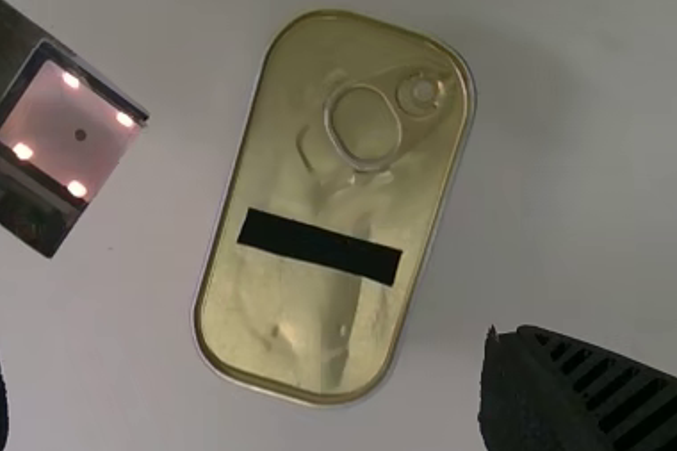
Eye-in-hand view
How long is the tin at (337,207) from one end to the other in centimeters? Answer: approximately 10.0 cm
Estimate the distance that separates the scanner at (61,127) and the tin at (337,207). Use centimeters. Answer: approximately 10.2 cm
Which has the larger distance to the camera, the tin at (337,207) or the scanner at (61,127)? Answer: the scanner
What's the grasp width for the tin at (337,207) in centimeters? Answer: approximately 5.5 cm
